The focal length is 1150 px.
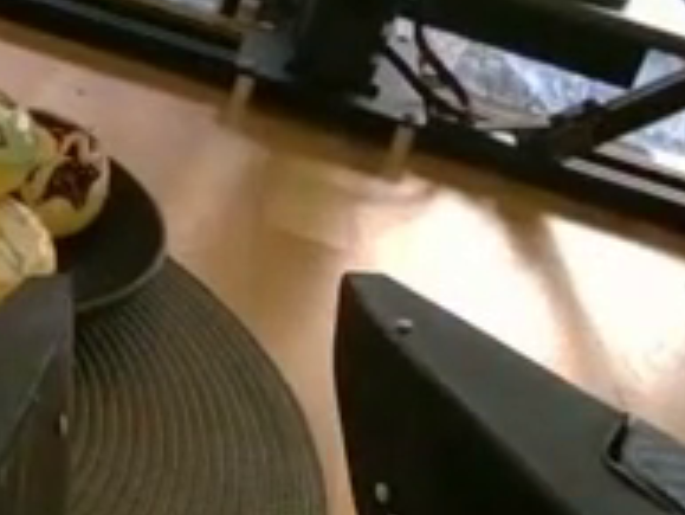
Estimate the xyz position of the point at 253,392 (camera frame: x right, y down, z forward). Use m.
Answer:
(-0.036, 0.051, 0.449)

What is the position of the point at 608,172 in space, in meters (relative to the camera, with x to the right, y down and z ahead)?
(0.171, -0.059, 0.808)

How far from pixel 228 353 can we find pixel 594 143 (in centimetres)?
40.1

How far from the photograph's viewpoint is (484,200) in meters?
0.741

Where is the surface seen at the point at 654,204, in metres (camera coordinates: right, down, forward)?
(0.199, -0.037, 0.808)

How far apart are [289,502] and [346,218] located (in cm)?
26.3

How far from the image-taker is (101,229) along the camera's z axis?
479mm

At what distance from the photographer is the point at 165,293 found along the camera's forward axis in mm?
491

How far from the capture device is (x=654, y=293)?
2.304 feet

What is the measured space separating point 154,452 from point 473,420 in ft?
1.068

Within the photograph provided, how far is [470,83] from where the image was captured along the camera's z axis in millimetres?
859

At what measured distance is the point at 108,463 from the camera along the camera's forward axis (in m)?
0.379

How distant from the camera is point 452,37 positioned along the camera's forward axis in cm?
108.8

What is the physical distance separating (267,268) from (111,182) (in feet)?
0.296

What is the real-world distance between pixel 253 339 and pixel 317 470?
80mm

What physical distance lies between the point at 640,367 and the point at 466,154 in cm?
22.7

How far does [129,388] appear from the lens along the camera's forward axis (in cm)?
42.0

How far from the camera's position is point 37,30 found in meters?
0.746
